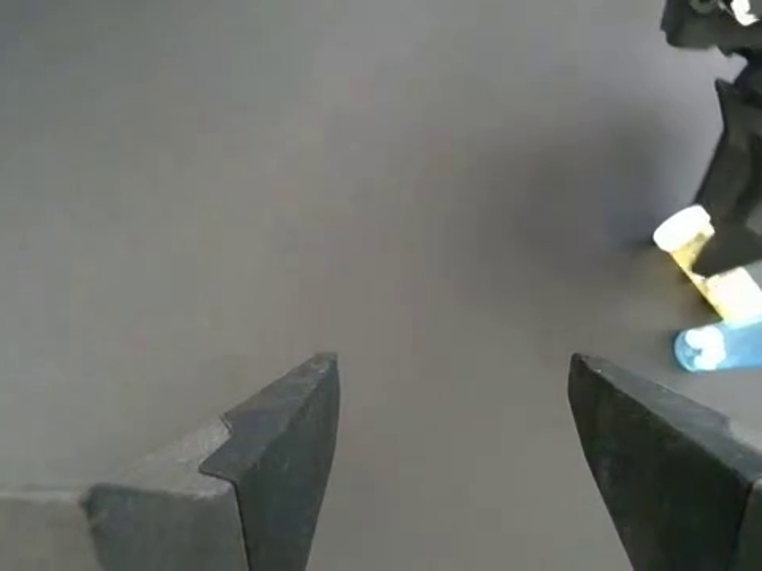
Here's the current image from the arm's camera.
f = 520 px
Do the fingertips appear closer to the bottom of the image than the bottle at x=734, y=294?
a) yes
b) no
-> a
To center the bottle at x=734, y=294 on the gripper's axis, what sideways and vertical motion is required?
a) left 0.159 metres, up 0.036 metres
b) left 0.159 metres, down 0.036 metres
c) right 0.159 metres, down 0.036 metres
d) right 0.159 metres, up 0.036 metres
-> c
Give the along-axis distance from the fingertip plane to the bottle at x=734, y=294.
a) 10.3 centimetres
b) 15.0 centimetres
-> b
